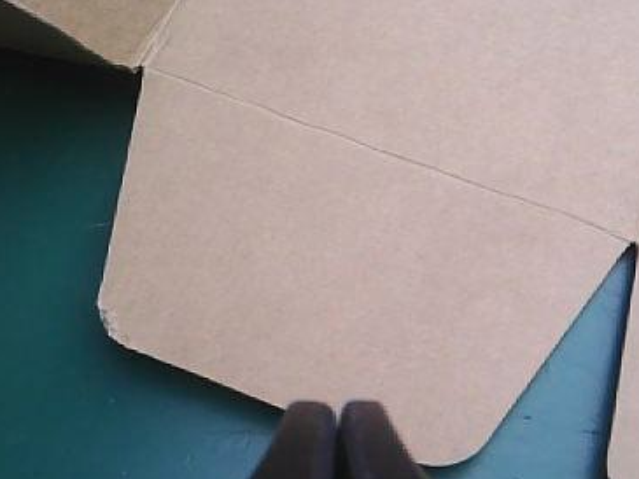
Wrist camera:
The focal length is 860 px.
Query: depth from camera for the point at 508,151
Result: Approximately 0.306 m.
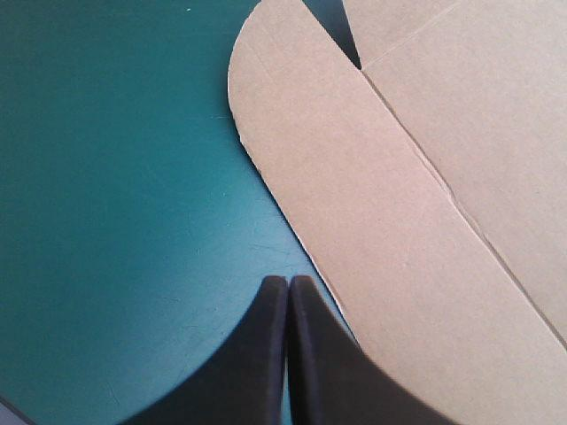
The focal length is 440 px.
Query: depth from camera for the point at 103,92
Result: Approximately 0.329 m.
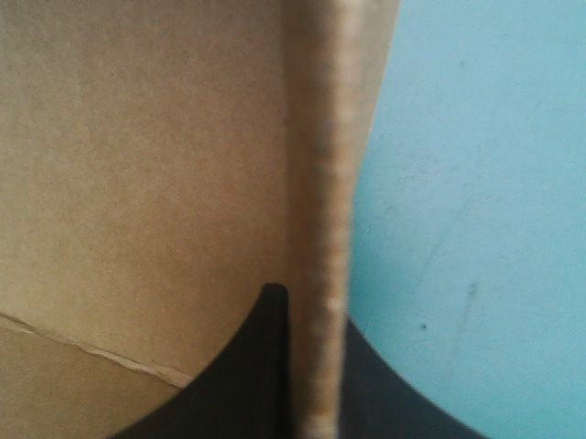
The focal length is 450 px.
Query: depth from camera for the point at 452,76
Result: Approximately 0.297 m.
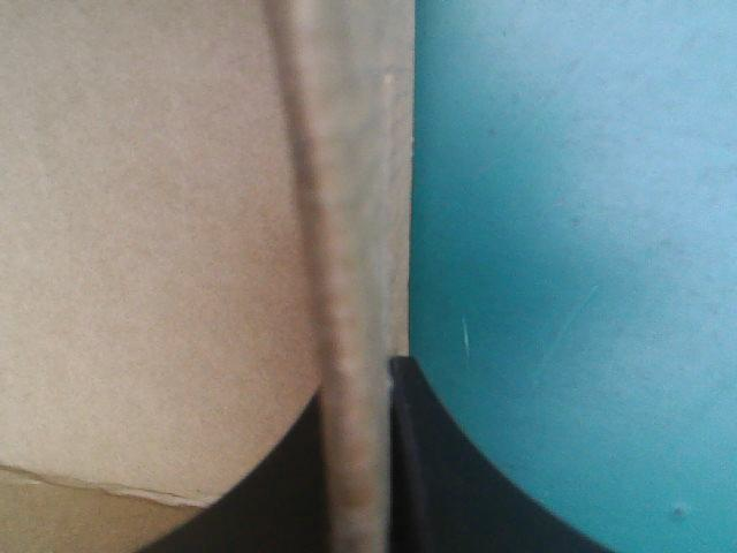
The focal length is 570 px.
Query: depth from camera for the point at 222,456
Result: Approximately 0.182 m.
